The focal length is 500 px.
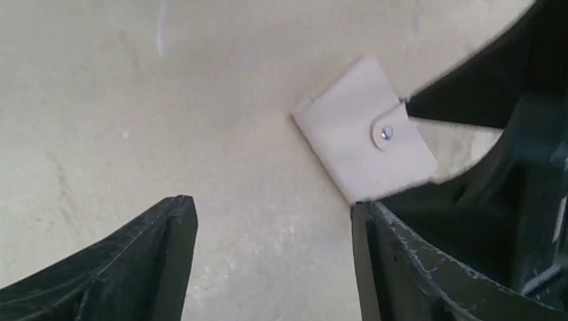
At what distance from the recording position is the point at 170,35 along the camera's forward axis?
30.9cm

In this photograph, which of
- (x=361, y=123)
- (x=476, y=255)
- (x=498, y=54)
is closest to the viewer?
(x=476, y=255)

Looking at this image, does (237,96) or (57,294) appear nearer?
(57,294)

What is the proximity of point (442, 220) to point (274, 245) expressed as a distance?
0.170m

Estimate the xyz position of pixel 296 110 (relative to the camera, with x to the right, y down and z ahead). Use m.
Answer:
(0.009, -0.035, 0.348)

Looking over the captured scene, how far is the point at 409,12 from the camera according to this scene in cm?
39.0

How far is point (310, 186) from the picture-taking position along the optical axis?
35.7cm

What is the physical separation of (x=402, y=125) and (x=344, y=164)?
5.6 cm

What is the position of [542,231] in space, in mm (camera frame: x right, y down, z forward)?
(88, 24, 169)

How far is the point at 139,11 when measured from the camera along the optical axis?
30.1 centimetres

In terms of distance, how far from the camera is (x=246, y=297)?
0.339 m

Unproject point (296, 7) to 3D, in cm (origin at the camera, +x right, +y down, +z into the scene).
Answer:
(0.9, -10.7, 34.6)

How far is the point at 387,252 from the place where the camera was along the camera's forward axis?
103 millimetres

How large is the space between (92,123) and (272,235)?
137 mm

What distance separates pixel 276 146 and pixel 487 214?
0.184 metres

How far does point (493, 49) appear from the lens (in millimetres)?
224

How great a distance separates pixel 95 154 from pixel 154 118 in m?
0.040

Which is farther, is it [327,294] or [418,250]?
[327,294]

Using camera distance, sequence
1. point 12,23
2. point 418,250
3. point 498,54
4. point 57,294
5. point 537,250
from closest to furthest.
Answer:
point 57,294 < point 418,250 < point 537,250 < point 498,54 < point 12,23

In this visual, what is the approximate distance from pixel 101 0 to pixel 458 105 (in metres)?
0.211

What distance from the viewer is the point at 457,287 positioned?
8.4 centimetres

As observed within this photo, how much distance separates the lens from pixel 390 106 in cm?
36.8

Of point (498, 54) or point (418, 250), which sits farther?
point (498, 54)
